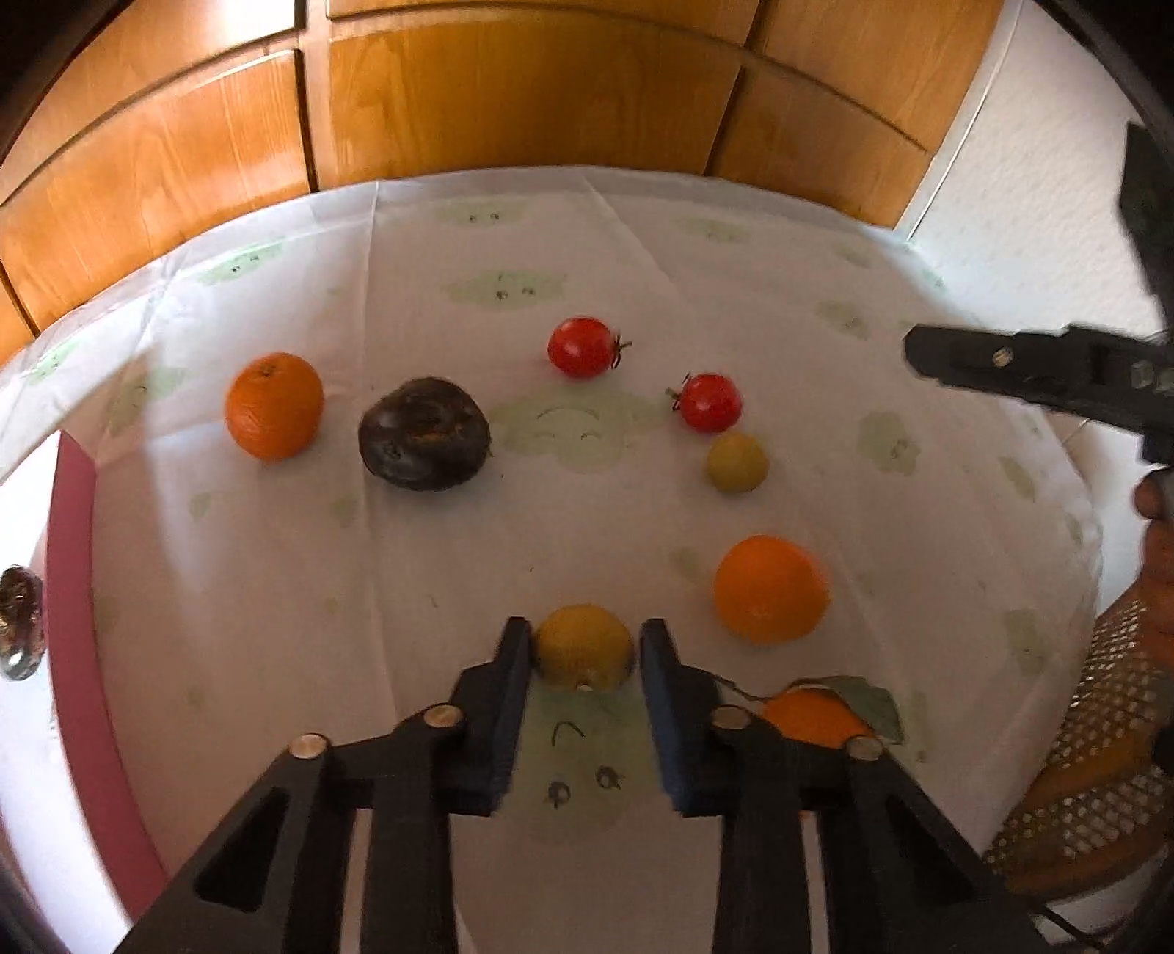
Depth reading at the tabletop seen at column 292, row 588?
Measured from the camera, the tabletop is 0.121 metres away.
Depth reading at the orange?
Measured from the camera, the orange is 0.122 metres away.
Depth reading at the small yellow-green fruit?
Measured from the camera, the small yellow-green fruit is 0.158 metres away.
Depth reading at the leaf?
Measured from the camera, the leaf is 0.095 metres away.
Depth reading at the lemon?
Measured from the camera, the lemon is 0.104 metres away.
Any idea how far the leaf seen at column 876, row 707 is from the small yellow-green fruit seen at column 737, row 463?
The leaf and the small yellow-green fruit sit about 0.098 metres from each other.
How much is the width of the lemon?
The breadth of the lemon is about 0.025 metres.
